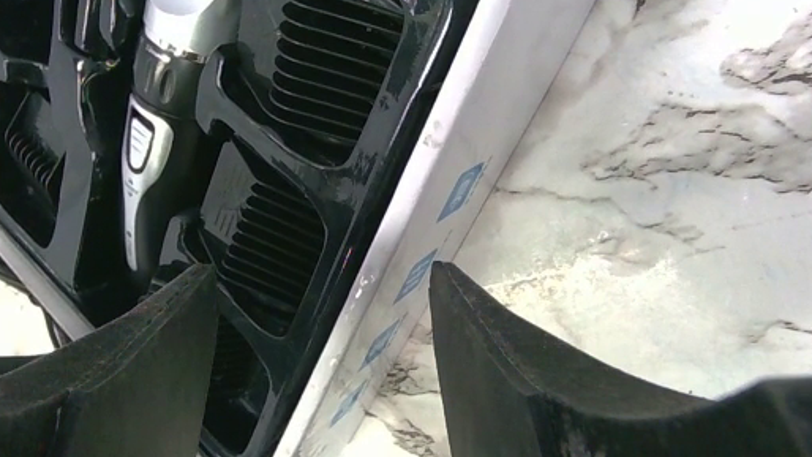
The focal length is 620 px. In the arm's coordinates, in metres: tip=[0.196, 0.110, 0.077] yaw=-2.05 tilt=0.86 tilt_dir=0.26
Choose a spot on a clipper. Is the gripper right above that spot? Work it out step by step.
Clipper: pixel (177, 2)
Where the gripper would land: (356, 259)
Offset right in the image: about -0.069 m
Offset up in the image: about 0.065 m
Image right, in the arm's axes = (cos(yaw), sin(yaw)) = (cos(-2.05), sin(-2.05)) = (-0.461, -0.887)
Image up, in the arm's axes = (-sin(yaw), cos(yaw)) = (0.887, -0.461)
Move = offset right * image right + offset up * image up = -0.069 * (-0.461, -0.887) + 0.065 * (0.887, -0.461) = (0.089, 0.031) m
Target = tip + move = (0.196, 0.110) + (0.089, 0.031) = (0.285, 0.141) m
Distance to move = sqrt(0.089^2 + 0.031^2) = 0.094 m
Lined up (within 0.02 m)? 0.094 >= 0.02, so no
